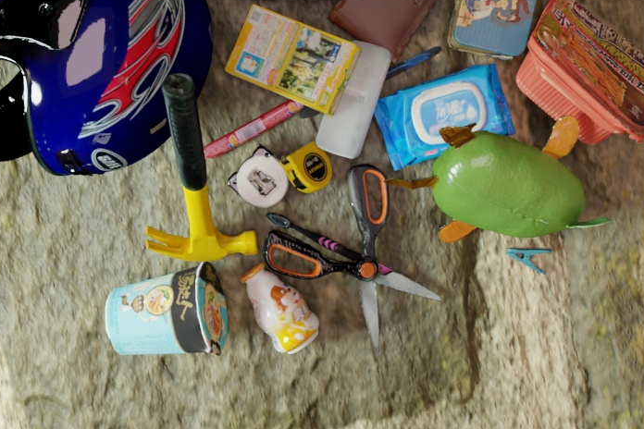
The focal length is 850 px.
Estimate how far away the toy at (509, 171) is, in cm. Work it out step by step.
Edge pixels: (387, 180), (605, 222)
Real span across the view ≈ 25.2 cm
Apparent span = √((605 - 387)² + (222 - 180)²) = 222 px
Depth = focal length × real span / apparent span = 850 × 25.2 / 222 = 96.5 cm
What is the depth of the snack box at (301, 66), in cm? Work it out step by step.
Edge pixels: (239, 34), (347, 80)
Real span across the view ≈ 13.8 cm
Apparent span = √((347 - 239)² + (80 - 34)²) = 117 px
Depth = focal length × real span / apparent span = 850 × 13.8 / 117 = 100.3 cm
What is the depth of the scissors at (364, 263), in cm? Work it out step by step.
Edge pixels: (359, 164), (434, 300)
Real span across the view ≈ 18.6 cm
Apparent span = √((434 - 359)² + (300 - 164)²) = 155 px
Depth = focal length × real span / apparent span = 850 × 18.6 / 155 = 102.0 cm
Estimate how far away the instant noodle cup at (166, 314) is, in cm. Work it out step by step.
Edge pixels: (104, 308), (227, 308)
Real span across the view ≈ 14.3 cm
Apparent span = 227 - 104 = 123 px
Depth = focal length × real span / apparent span = 850 × 14.3 / 123 = 98.8 cm
